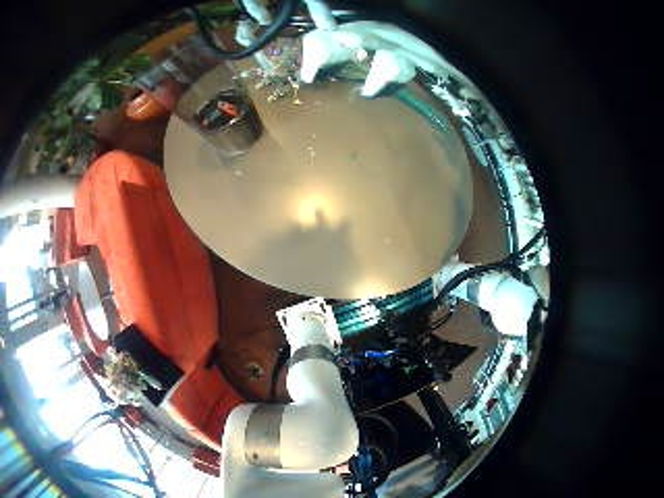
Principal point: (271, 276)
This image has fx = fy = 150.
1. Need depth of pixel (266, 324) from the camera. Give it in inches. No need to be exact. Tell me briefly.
I'd estimate 44 inches.
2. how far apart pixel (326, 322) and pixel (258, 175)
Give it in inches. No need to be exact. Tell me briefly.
Just about 15 inches.
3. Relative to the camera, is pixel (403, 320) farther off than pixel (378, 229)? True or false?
true
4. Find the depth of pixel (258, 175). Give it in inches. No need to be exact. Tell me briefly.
Depth: 11 inches.
